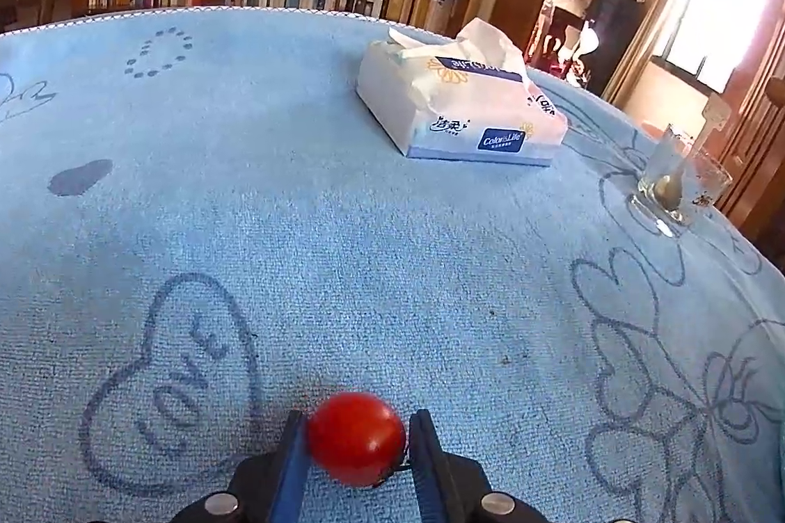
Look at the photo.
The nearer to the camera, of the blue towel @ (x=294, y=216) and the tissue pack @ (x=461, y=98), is the blue towel.
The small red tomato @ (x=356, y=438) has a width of 0.028 metres.
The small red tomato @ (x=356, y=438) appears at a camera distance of 0.109 metres.
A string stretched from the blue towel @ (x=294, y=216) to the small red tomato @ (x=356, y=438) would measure 0.109 metres.
